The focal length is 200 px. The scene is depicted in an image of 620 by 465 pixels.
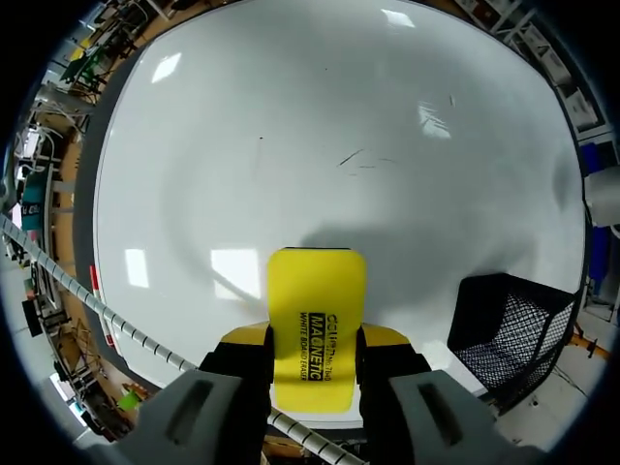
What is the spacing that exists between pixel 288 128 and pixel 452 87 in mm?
176

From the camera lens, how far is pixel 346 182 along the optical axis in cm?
14.1

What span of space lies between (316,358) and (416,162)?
0.150m

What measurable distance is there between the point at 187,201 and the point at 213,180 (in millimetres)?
31

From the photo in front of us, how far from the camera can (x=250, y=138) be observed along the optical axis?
0.144 metres

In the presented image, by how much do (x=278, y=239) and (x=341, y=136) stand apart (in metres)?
0.091

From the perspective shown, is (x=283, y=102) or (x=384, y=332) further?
(x=283, y=102)

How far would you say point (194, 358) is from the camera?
0.516 feet

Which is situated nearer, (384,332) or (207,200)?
(384,332)

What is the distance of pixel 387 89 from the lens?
5.32 inches

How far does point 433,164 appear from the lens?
13.6 centimetres

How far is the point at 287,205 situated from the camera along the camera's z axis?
5.69 inches

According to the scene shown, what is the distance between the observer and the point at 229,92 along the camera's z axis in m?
0.143

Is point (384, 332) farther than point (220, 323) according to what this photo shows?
No

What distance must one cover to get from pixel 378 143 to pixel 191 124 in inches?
6.67

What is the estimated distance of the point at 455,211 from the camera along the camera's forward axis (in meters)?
0.137

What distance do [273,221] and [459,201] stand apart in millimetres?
151

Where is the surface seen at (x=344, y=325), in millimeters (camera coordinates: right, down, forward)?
(14, 41, 89)

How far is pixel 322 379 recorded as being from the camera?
88mm

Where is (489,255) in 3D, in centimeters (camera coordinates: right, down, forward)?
(16.0, 1.6, 13.6)

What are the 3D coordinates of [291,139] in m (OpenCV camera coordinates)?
(-0.018, -0.075, 0.142)
